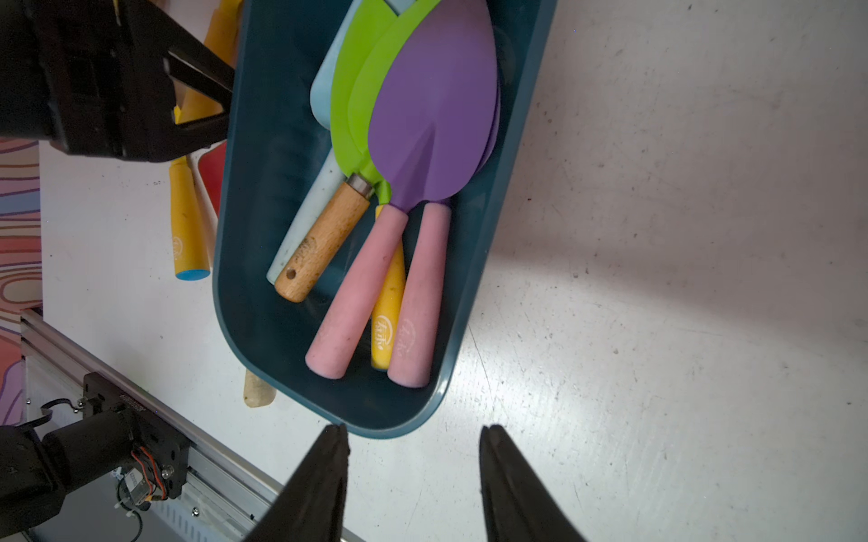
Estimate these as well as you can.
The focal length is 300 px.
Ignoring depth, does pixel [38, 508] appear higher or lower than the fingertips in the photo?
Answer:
lower
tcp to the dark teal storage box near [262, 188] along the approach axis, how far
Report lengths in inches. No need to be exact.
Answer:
6 inches
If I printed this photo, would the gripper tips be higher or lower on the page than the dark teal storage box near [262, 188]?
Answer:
lower
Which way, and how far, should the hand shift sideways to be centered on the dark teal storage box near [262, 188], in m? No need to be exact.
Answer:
0.11 metres to the left
